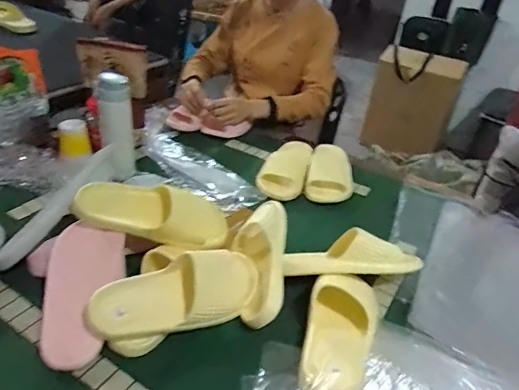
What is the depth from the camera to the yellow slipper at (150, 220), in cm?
74.9
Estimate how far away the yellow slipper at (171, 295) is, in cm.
62.8
